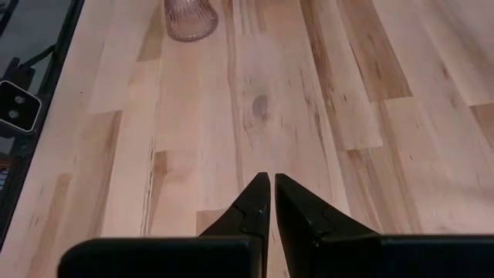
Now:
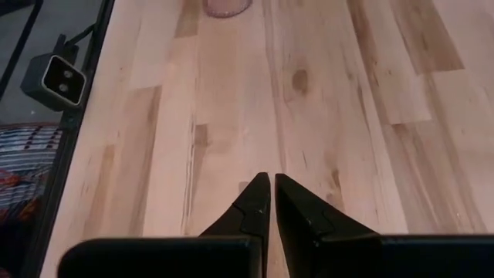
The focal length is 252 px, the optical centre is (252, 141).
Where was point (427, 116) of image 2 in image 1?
[379, 142]
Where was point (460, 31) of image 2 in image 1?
[408, 60]
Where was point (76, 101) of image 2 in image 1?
[28, 128]
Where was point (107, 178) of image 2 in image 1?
[60, 209]
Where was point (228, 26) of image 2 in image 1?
[192, 50]
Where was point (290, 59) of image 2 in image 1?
[251, 85]
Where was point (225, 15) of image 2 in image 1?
[189, 39]
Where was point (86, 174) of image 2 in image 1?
[37, 206]
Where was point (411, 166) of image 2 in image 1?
[363, 192]
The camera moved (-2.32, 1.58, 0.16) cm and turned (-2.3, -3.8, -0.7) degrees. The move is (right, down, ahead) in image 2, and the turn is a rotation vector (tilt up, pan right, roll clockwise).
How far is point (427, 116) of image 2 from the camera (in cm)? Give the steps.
Match in image 1: (379, 142)
Lens distortion: small
Corrected for the turn = (379, 142) rotated by (2.3, 3.8, 0.7) degrees = (401, 133)
Shift in x = 401 - 427 = -26 px
Pixels from centre = 401 - 252 = 149 px
Depth = (focal length * move right - pixels from centre * move ahead) / shift = (252 * (-2.32) - 149 * 0.16) / (-26) = (-584.64 - 23.84) / (-26) = -608.48 / (-26) = 23.4 cm
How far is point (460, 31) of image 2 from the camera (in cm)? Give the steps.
Match in image 1: (408, 60)
Lens distortion: small
Corrected for the turn = (408, 60) rotated by (2.3, 3.8, 0.7) degrees = (436, 47)
Shift in x = 436 - 460 = -24 px
Pixels from centre = 436 - 252 = 184 px
Depth = (focal length * move right - pixels from centre * move ahead) / shift = (252 * (-2.32) - 184 * 0.16) / (-24) = (-584.64 - 29.44) / (-24) = -614.08 / (-24) = 25.6 cm
